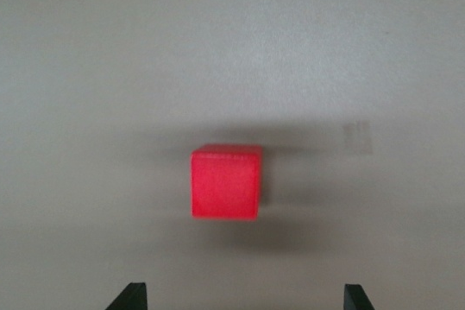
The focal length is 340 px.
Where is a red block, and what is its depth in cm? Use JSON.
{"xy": [225, 169], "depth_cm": 24.6}
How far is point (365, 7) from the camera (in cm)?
26.5
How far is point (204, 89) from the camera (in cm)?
28.1
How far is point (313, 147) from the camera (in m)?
0.289
